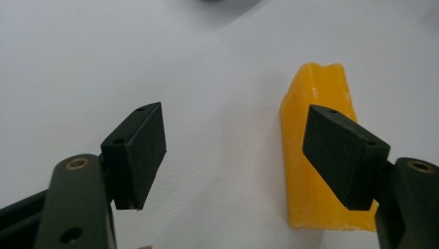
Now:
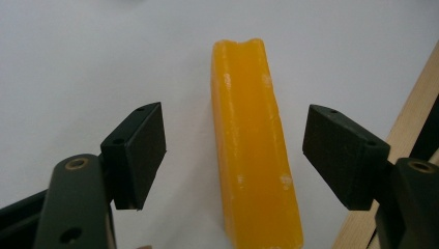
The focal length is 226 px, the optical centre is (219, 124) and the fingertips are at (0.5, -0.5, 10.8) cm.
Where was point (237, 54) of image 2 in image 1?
[321, 74]
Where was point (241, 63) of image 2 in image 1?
[325, 81]
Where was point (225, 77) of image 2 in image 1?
[312, 90]
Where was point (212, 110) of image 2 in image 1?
[280, 120]
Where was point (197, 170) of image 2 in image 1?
[264, 169]
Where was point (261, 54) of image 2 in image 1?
[341, 76]
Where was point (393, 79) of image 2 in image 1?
out of view
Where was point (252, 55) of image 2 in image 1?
[333, 76]
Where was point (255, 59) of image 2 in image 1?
[336, 79]
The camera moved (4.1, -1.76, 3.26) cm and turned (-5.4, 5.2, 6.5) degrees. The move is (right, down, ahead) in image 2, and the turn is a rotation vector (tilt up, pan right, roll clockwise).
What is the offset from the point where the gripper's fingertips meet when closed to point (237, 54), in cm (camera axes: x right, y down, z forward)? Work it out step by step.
Match in image 1: (321, 74)
Lens distortion: small
Corrected for the turn = (321, 74) rotated by (5.4, -5.2, -6.5) degrees = (292, 43)
Disparity in x = 292 − 237 = 55 px
Pixels from centre = 292 − 219 = 73 px
Depth = (focal length × move right − pixels from centre × move ahead) / disparity = (226 × 4.1 − 73 × 3.26) / 55 = (926.6 − 237.98) / 55 = 688.62 / 55 = 12.5 cm
Right of the camera = (x − centre x) × depth / focal length = (237 − 219) × 12.5 / 226 = 1.0 cm
Down from the camera = (y − centre y) × depth / focal length = (54 − 124) × 12.5 / 226 = -3.9 cm
Offset = (right, down, depth) − fingertips = (1.0, -3.9, 12.5) − (0.5, -0.5, 10.8) = (0.5, -3.4, 1.7) cm
If I closed now, would that point be between the fingertips? no
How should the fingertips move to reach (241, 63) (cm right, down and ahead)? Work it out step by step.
Match in image 1: (325, 81)
Lens distortion: small
Corrected for the turn = (325, 81) rotated by (5.4, -5.2, -6.5) degrees = (297, 50)
Disparity in x = 297 − 241 = 56 px
Pixels from centre = 297 − 219 = 78 px
Depth = (focal length × move right − pixels from centre × move ahead) / disparity = (226 × 4.1 − 78 × 3.26) / 56 = (926.6 − 254.28) / 56 = 672.32 / 56 = 12.0 cm
Right of the camera = (x − centre x) × depth / focal length = (241 − 219) × 12.0 / 226 = 1.2 cm
Down from the camera = (y − centre y) × depth / focal length = (63 − 124) × 12.0 / 226 = -3.2 cm
Offset = (right, down, depth) − fingertips = (1.2, -3.2, 12.0) − (0.5, -0.5, 10.8) = (0.7, -2.7, 1.2) cm
If I closed now, would that point be between the fingertips? no
